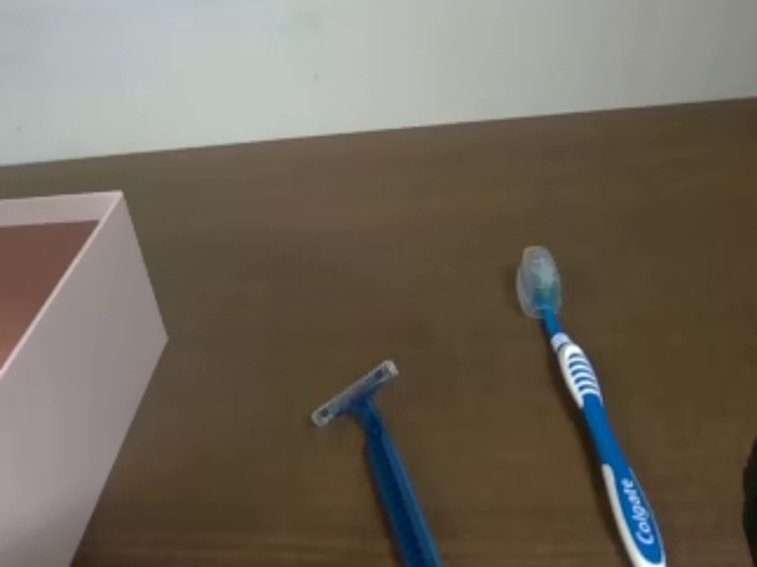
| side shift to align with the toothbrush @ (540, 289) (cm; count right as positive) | 10.1 |
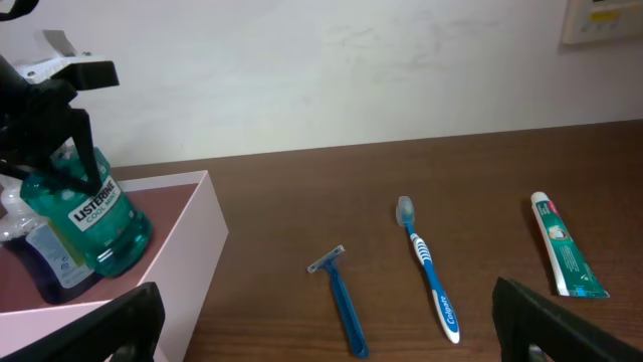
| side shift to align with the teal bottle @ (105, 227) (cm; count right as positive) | -22.4 |
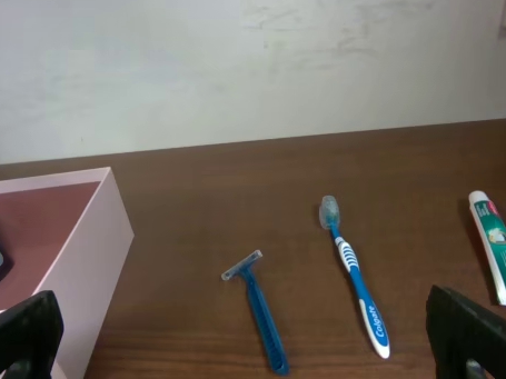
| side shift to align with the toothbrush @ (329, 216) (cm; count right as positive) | 10.1 |
